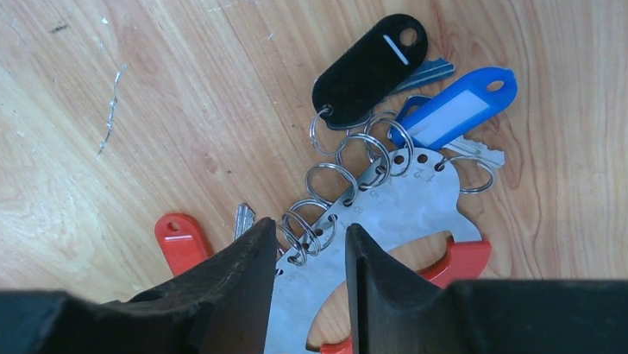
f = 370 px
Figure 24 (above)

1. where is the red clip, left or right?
Right
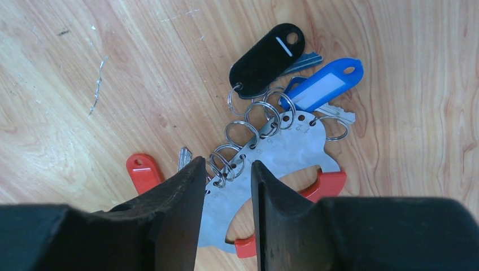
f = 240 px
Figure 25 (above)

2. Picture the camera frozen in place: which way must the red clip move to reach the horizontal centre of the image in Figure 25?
Left
